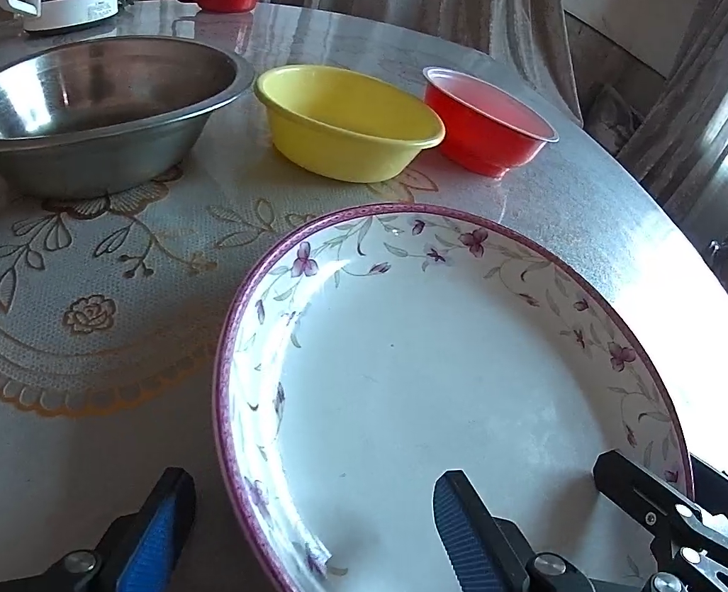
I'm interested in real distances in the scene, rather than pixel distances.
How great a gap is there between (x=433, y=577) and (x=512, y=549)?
45mm

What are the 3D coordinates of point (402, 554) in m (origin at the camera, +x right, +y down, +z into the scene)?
(0.013, 0.074, 0.110)

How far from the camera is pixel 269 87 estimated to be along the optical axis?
22.7 cm

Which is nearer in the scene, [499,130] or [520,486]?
[520,486]

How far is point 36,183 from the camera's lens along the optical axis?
14.9 cm

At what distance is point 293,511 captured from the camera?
0.109 metres

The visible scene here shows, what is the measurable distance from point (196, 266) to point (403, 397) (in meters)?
0.097

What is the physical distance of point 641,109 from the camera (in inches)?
81.28

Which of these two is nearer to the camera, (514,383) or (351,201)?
(514,383)

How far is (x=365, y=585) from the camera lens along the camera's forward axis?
3.96 inches

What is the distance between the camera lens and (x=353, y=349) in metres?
0.156

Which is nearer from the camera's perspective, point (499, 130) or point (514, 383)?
point (514, 383)

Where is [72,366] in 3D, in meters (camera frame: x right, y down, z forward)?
(-0.098, 0.021, 0.122)

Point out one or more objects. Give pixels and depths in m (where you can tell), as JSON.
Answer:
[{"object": "steel bowl", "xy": [89, 113], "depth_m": 0.208}, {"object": "yellow bowl", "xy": [344, 120]}, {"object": "red bowl", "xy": [486, 126], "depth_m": 0.267}, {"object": "large white plate", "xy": [458, 424], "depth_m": 0.148}]

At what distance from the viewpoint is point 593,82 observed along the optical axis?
2.122m

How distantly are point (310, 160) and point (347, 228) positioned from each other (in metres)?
0.071

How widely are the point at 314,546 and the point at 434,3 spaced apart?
182.1 centimetres

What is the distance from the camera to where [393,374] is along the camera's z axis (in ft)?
0.504
